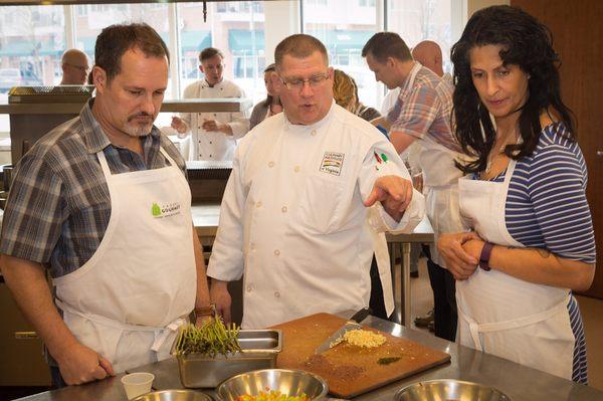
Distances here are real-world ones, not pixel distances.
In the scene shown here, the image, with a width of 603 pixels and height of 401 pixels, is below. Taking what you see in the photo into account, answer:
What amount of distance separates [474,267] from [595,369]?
7.67 feet

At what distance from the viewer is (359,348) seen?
1805 mm

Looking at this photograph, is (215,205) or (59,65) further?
(59,65)

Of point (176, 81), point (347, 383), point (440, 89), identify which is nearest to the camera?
point (347, 383)

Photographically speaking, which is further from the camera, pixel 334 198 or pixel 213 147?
pixel 213 147

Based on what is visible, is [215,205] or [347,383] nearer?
[347,383]

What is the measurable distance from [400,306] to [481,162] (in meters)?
1.59

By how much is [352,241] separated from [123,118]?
79 centimetres

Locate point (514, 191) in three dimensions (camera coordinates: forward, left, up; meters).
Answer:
(1.81, -0.52, 0.02)

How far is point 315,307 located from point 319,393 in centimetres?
76

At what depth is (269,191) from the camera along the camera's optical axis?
2.31m

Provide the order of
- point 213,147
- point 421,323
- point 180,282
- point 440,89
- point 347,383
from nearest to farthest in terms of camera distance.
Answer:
1. point 347,383
2. point 180,282
3. point 440,89
4. point 421,323
5. point 213,147

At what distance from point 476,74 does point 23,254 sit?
124 centimetres

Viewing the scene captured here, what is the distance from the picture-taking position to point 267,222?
2.28 metres

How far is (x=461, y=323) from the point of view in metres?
2.03

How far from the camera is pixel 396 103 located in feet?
12.7

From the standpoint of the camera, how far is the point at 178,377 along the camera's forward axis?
5.59 ft

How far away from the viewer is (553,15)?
5129 millimetres

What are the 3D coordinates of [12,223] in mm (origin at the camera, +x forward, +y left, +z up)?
(1826, 715, -57)

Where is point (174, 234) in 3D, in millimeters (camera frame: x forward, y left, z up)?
(2002, 345, -93)

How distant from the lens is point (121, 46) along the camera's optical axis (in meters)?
1.93

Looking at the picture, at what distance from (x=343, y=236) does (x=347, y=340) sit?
1.61 feet

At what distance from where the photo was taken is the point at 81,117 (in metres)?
1.99
